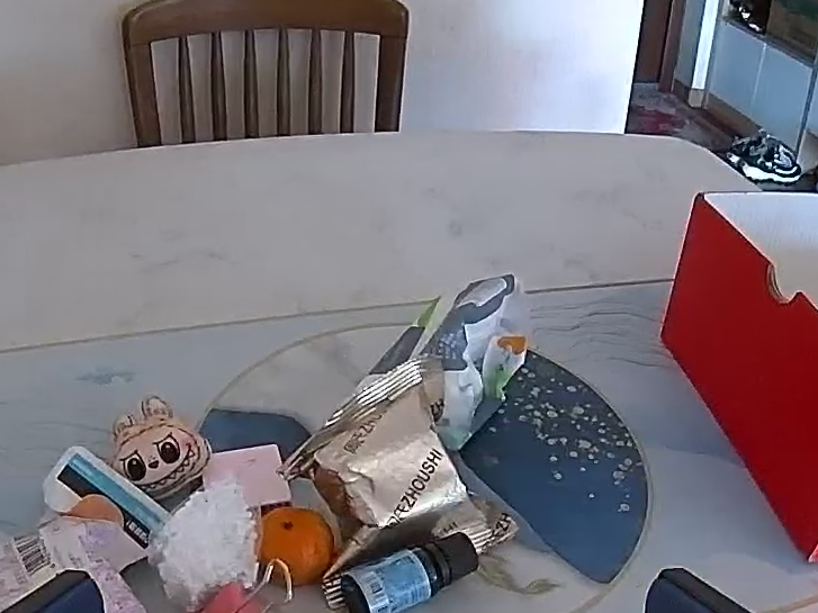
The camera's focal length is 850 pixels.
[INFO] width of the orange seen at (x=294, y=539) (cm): 3
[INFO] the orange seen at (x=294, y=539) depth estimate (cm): 37
